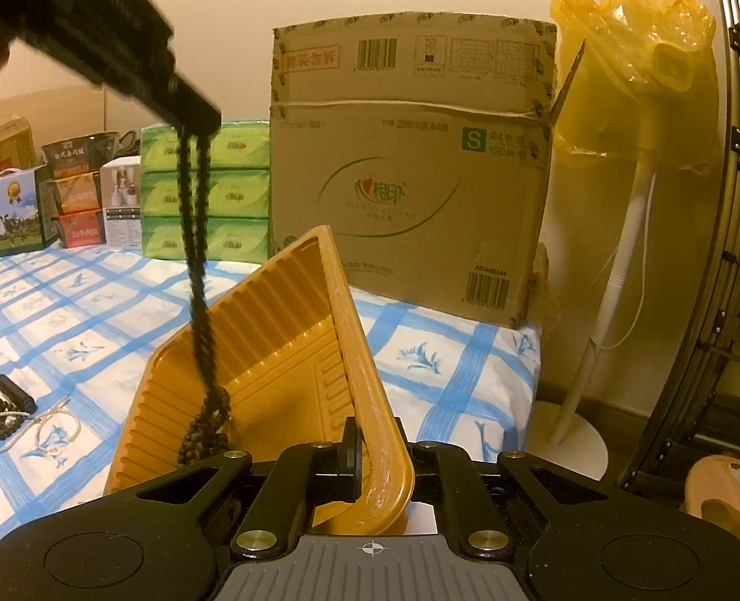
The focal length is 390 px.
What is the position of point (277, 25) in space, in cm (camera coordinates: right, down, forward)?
(-29.1, -87.9, 100.3)

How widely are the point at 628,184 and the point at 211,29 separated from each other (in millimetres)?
1411

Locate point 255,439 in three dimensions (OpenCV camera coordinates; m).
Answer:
(-0.078, 0.093, 0.247)

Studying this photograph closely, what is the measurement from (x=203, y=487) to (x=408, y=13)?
517 millimetres

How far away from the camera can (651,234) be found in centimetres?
77.2

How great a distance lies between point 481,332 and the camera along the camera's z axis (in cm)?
47.5

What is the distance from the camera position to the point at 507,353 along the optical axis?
44.6 centimetres

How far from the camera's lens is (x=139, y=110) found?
137.5 cm

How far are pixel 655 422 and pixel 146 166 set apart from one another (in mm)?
1133

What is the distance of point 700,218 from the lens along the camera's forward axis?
0.693m

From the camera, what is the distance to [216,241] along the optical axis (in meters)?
0.640

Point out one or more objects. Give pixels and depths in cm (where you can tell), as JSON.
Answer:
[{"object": "checked bed", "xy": [83, 305], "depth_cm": 48.2}, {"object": "dark bead strand", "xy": [199, 294]}, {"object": "orange tray", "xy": [289, 331], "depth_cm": 31.7}]

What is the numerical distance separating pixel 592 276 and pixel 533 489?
3.213 feet

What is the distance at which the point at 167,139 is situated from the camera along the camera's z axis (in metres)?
0.585

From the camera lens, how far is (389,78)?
1.434 ft

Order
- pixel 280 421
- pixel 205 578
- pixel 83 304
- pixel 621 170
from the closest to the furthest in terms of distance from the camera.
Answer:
pixel 205 578 → pixel 280 421 → pixel 83 304 → pixel 621 170

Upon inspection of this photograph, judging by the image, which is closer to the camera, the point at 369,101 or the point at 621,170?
the point at 369,101

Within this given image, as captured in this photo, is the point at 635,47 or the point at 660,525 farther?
the point at 635,47
